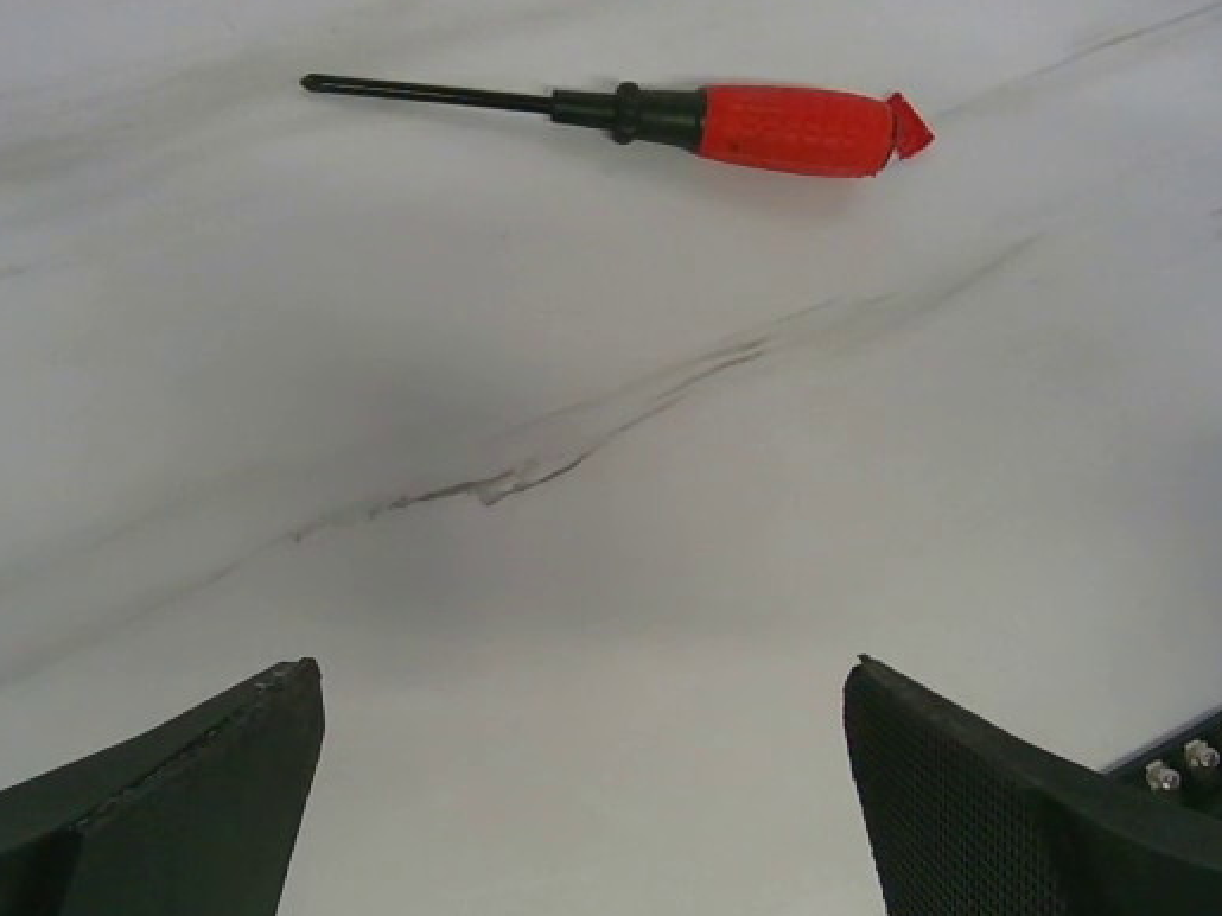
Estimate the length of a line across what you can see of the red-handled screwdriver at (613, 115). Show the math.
Real span ≈ 18.3 cm
Edges: (311, 91), (928, 141)
Apparent span = sqrt((928 - 311)^2 + (141 - 91)^2) = 619 px
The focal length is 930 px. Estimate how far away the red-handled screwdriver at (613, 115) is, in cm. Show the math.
Distance from the camera = focal length * real span / apparent span = 930 * 18.3 / 619 = 27.5 cm
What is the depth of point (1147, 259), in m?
0.30
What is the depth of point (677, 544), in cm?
25.3
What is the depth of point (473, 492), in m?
0.24
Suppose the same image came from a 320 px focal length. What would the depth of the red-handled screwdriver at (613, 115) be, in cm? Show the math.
Distance from the camera = focal length * real span / apparent span = 320 * 18.3 / 619 = 9.5 cm
